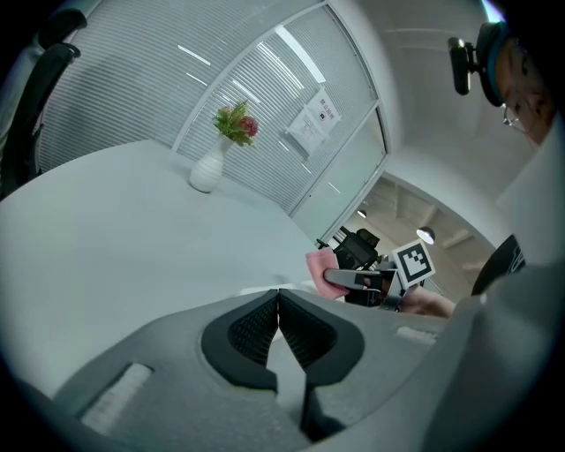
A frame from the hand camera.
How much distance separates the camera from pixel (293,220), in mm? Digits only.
1596
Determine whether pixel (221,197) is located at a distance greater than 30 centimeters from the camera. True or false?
true
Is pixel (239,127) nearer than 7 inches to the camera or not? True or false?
false
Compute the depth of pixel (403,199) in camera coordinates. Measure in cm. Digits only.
323.3
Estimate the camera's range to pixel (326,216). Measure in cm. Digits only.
187.8
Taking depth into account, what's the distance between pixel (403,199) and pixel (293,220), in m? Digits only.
4.030
